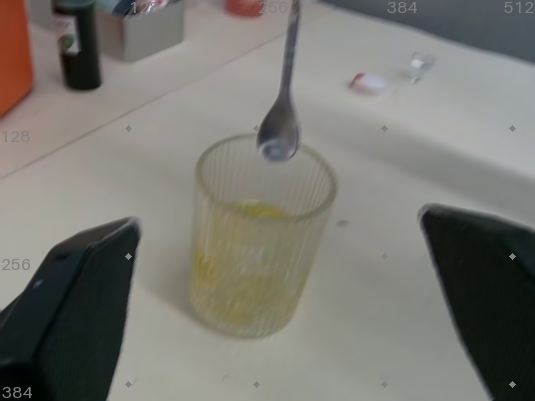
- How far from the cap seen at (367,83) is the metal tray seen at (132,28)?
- ~27.7 cm
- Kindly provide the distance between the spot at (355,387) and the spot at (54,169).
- ~26.7 cm
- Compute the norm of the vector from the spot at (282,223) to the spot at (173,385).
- ~10.4 cm
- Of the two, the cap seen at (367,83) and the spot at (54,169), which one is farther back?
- the cap seen at (367,83)
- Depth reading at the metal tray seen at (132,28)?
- ~45.1 cm
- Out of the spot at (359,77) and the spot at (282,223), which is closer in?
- the spot at (282,223)
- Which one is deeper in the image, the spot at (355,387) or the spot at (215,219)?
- the spot at (355,387)
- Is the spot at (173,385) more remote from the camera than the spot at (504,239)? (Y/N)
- Y
